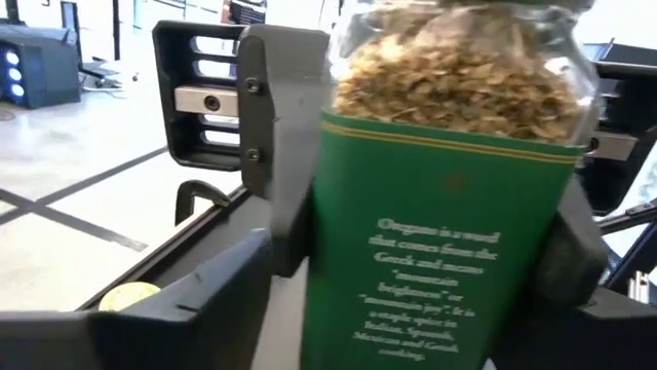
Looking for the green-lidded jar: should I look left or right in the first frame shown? right
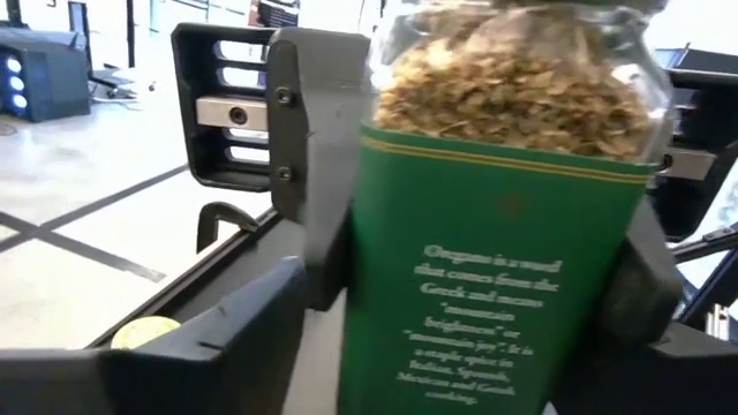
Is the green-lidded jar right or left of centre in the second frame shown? right
